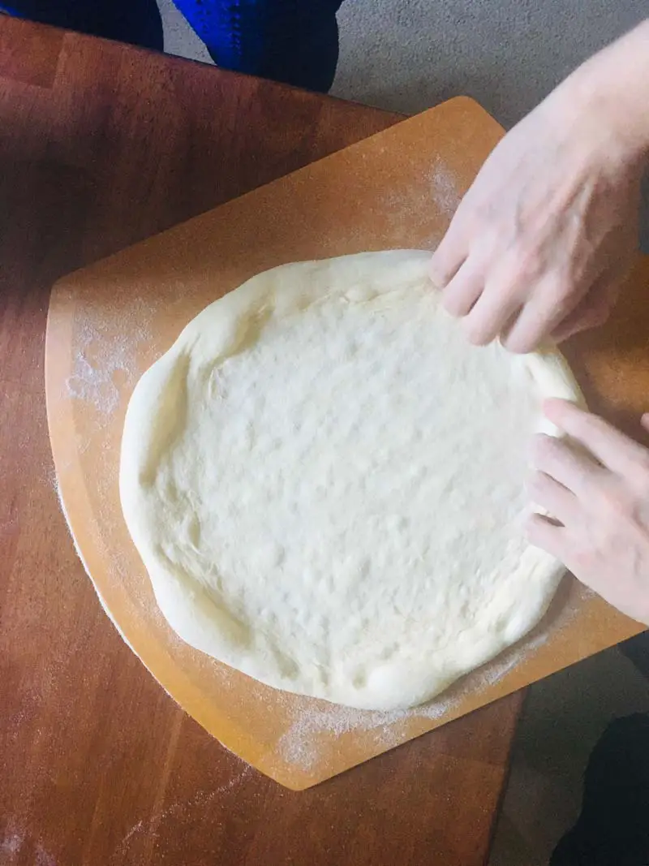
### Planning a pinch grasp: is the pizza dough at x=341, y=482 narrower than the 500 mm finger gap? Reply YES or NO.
YES.

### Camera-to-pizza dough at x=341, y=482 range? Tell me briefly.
Looks like 760 mm.

